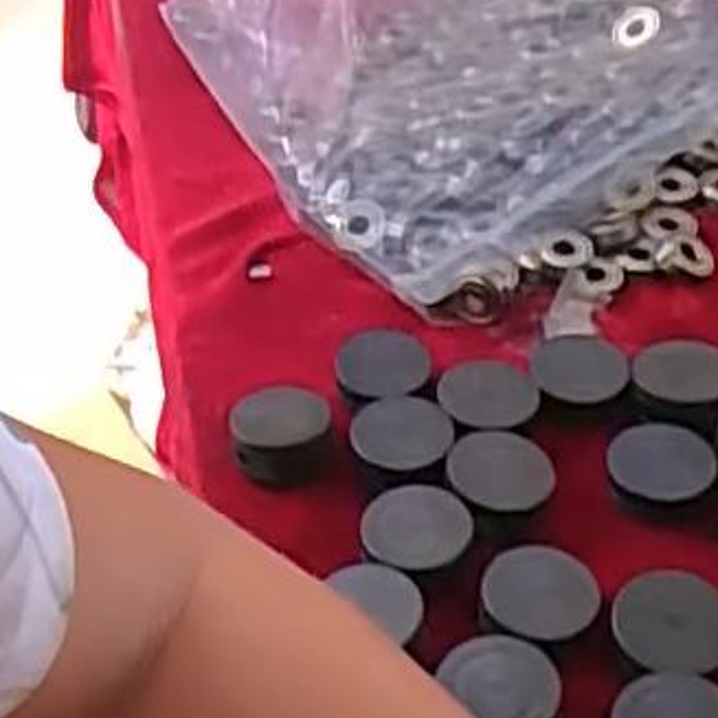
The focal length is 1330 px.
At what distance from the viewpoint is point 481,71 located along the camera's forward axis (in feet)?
1.895

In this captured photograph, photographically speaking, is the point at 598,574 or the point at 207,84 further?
the point at 207,84

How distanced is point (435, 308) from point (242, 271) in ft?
0.275

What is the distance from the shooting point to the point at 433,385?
447 mm

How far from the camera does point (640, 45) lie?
0.573 metres

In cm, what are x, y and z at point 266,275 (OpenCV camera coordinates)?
(-3.7, -3.3, 52.6)

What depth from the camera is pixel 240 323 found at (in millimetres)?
502

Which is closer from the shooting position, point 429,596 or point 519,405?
point 429,596

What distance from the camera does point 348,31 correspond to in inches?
23.75

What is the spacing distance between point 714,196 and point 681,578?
197 millimetres

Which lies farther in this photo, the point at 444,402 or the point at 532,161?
the point at 532,161

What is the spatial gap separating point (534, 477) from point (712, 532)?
0.181 ft

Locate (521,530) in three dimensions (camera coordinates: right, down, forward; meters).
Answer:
(0.049, 0.052, 0.406)

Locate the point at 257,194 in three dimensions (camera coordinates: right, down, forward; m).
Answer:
(-0.042, -0.069, 0.553)

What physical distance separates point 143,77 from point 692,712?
1.384 feet

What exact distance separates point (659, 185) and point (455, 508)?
0.185m

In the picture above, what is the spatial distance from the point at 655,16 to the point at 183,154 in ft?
0.688

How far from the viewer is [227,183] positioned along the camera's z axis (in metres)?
0.560

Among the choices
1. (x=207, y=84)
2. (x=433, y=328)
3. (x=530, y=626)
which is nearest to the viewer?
(x=530, y=626)

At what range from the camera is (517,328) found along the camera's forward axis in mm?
491

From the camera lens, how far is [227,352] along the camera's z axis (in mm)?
486

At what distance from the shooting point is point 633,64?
556 mm

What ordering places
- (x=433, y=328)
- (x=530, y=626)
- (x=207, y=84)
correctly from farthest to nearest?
(x=207, y=84), (x=433, y=328), (x=530, y=626)
